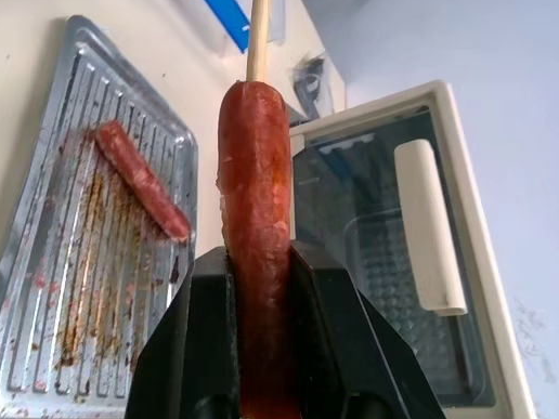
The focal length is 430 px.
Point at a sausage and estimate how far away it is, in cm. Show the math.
Pixel: (112, 139)
Opposite edges: (132, 190), (155, 174)
Span in pixels = √((155 − 132)² + (190 − 174)²) = 28 px
Actual span ≈ 1.7 cm
Distance from the camera = focal length × actual span / span in pixels = 430 × 1.7 / 28 = 26.1 cm
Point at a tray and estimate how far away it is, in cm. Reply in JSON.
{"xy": [90, 274], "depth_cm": 22.9}
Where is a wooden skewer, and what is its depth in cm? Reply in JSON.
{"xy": [256, 74], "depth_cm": 10.4}
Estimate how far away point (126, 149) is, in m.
0.246
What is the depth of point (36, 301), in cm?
19.9
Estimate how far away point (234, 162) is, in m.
0.090
